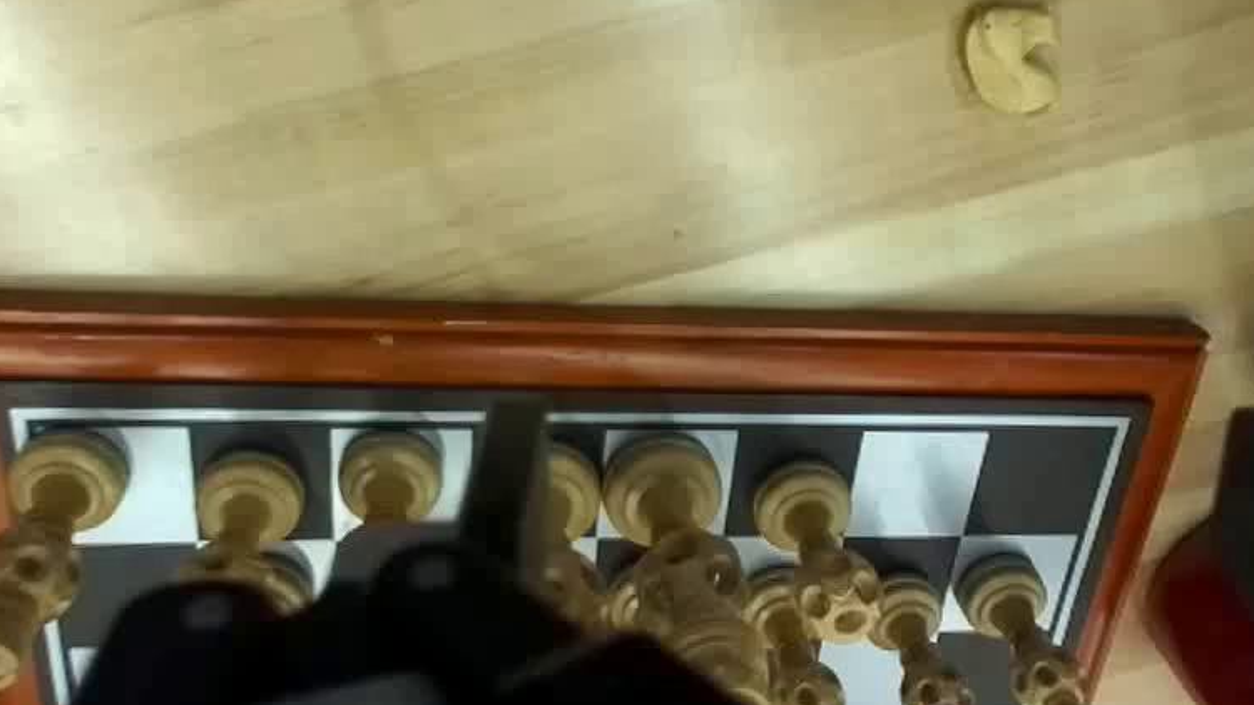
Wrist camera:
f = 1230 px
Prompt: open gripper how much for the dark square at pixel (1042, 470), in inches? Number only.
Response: 1.7

